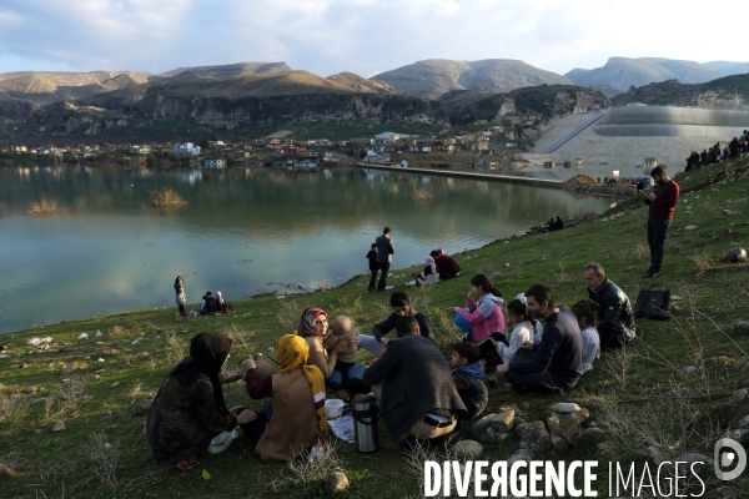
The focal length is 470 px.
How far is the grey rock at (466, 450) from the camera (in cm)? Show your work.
Edge pixels: (453, 449), (483, 449)
Actual size ≈ 23.5 cm
Apparent size = 483 - 453 = 30 px
Distance = focal length × actual size / apparent size = 470 × 23.5 / 30 = 368.2 cm
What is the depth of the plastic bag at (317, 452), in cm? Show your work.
Edge pixels: (326, 444), (308, 461)
Actual size ≈ 20.0 cm
Apparent size = √((326 - 308)² + (461 - 444)²) = 25 px
Distance = focal length × actual size / apparent size = 470 × 20.0 / 25 = 376.0 cm
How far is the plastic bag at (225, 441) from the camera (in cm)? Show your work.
Edge pixels: (208, 452), (238, 431)
Actual size ≈ 33.6 cm
Apparent size = √((238 - 208)² + (452 - 431)²) = 37 px
Distance = focal length × actual size / apparent size = 470 × 33.6 / 37 = 426.8 cm
